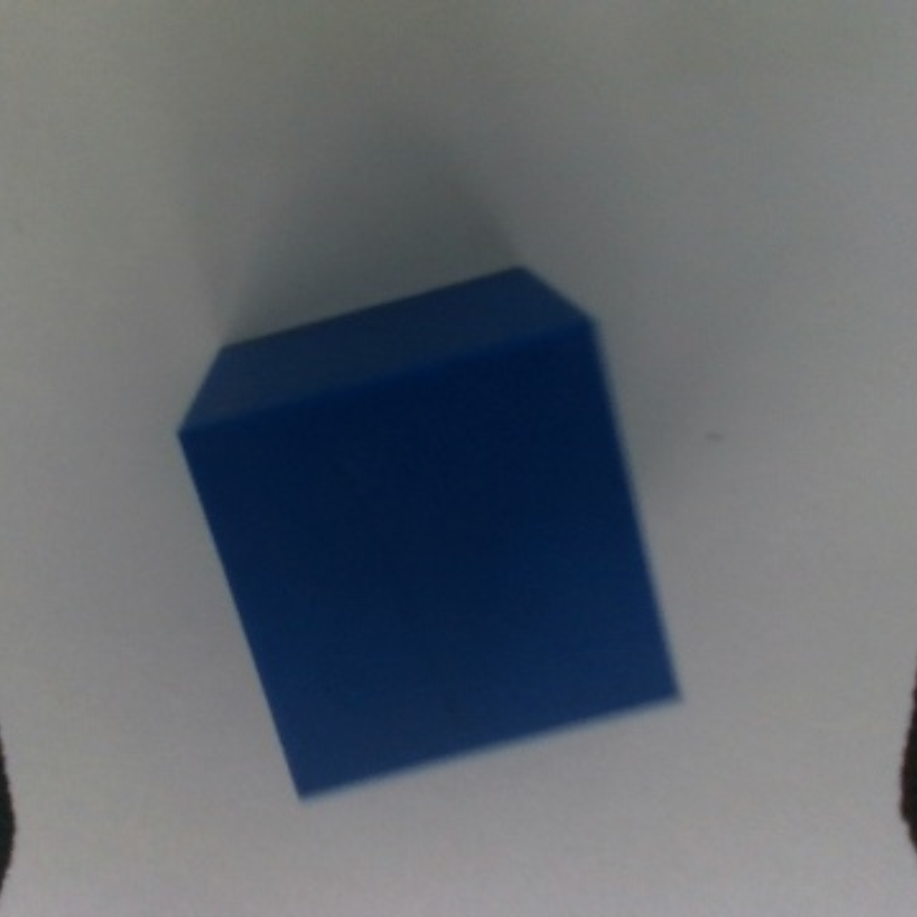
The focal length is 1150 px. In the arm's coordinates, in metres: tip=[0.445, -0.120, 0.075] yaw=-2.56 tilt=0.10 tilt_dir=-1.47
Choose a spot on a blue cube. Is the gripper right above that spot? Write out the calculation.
Blue cube: pixel (431, 554)
Where the gripper would land: (436, 639)
Error right in the picture ~ 0.000 m
Error up in the picture ~ 0.011 m
Picture right, in the arm's axes = (cos(yaw), sin(yaw)) = (cos(-2.56), sin(-2.56)) = (-0.836, -0.549)
Picture up, in the arm's axes = (-sin(yaw), cos(yaw)) = (0.549, -0.836)
Move = error right * picture right + error up * picture up = 0.000 * (-0.836, -0.549) + 0.011 * (0.549, -0.836) = (0.006, -0.009) m
New position = tip + move = (0.445, -0.120) + (0.006, -0.009) = (0.451, -0.129) m
Length of the move = sqrt(0.006**2 + (-0.009)**2) = 0.011 m
Lined up (within 0.02 m)? 0.011 < 0.02, so yes
